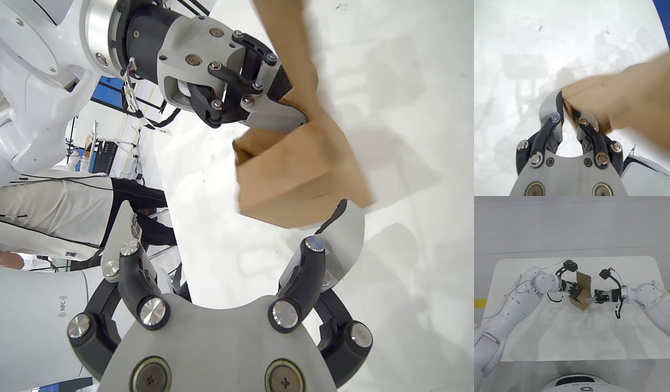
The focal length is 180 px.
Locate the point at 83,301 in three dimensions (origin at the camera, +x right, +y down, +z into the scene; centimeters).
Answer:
(-27.6, 21.3, 33.0)

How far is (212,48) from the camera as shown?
0.422ft

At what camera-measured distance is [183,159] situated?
0.435 m

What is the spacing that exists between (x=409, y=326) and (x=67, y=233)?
98.7 cm

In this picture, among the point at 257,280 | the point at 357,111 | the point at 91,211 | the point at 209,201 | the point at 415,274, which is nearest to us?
the point at 415,274

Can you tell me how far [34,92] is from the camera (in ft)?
0.529

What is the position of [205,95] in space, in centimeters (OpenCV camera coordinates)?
(-1.5, -6.6, 12.3)

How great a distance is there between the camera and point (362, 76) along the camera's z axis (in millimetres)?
165

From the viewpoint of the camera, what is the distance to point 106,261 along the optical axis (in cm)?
8.6

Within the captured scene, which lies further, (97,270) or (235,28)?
(97,270)

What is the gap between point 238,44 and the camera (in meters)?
0.136

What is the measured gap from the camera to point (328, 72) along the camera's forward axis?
0.192 meters

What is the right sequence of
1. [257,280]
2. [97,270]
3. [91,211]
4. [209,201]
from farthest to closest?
[91,211], [97,270], [209,201], [257,280]

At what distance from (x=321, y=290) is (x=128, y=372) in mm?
71

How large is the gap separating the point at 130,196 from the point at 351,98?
3.183 ft

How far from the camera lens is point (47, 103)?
17.1cm

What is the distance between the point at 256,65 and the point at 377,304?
0.762ft

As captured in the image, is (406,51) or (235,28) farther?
(235,28)

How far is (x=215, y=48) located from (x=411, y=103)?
0.551 ft

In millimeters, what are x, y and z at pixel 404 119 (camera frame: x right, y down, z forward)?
(151, -60, 137)

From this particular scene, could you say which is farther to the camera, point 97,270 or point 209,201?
point 97,270

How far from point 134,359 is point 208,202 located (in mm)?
290

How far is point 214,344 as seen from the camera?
5.1 centimetres
